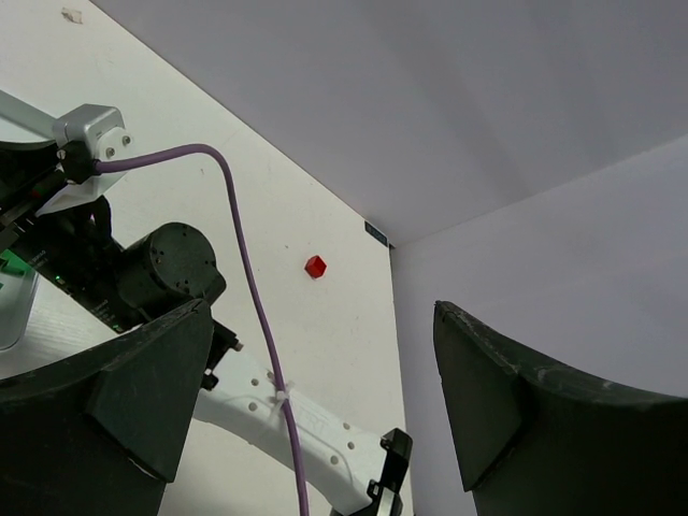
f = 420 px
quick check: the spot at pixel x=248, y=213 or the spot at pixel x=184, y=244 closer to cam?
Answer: The spot at pixel x=184, y=244
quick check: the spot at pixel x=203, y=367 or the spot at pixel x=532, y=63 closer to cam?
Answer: The spot at pixel x=203, y=367
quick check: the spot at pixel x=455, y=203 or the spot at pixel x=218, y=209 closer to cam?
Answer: The spot at pixel x=218, y=209
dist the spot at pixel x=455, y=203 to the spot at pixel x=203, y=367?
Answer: About 97.9 cm
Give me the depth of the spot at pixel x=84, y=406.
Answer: About 7.5 cm
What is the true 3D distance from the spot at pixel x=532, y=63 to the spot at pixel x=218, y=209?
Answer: About 58.3 cm
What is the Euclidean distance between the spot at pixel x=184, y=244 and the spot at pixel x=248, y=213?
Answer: About 44.2 cm
